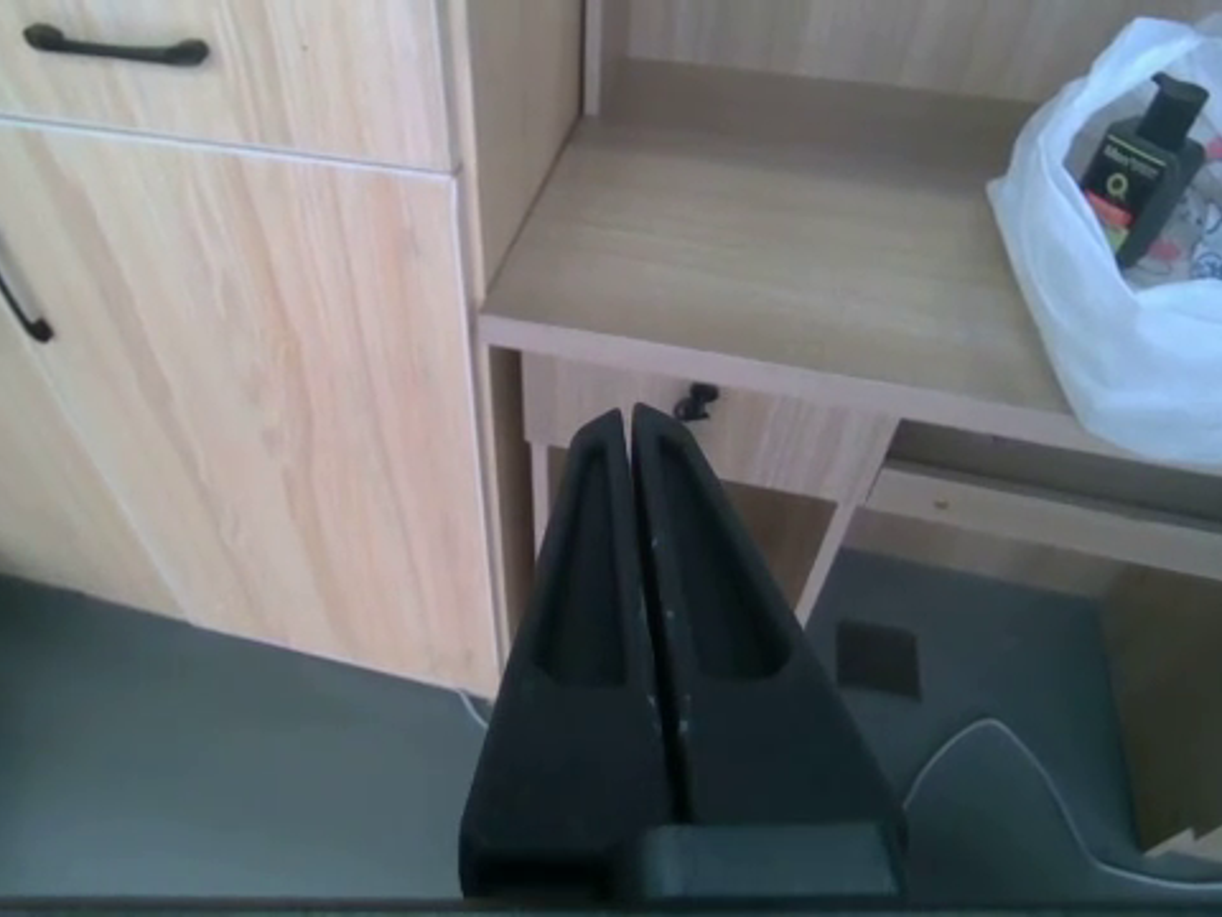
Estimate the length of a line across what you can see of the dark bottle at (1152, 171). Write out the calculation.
Physical span ≈ 5.5 cm
Endpoints: (1103, 142), (1181, 189)
Apparent span = √((1181 − 1103)² + (189 − 142)²) = 91 px
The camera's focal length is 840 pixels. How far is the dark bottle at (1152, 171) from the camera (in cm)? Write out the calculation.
Distance from the camera = focal length × physical span ÷ apparent span = 840 × 5.5 ÷ 91 = 50.8 cm
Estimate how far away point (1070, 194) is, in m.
0.47
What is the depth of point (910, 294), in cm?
55.5
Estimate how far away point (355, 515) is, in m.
0.73
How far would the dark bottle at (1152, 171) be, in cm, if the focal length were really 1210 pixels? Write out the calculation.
Distance from the camera = focal length × physical span ÷ apparent span = 1210 × 5.5 ÷ 91 = 73.1 cm
